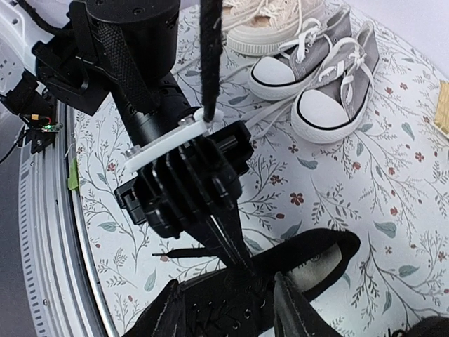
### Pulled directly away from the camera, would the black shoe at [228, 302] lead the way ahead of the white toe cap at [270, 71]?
no

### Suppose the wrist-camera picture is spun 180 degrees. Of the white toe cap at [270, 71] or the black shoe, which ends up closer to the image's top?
the black shoe

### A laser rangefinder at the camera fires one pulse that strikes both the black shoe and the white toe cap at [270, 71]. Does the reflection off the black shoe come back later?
no

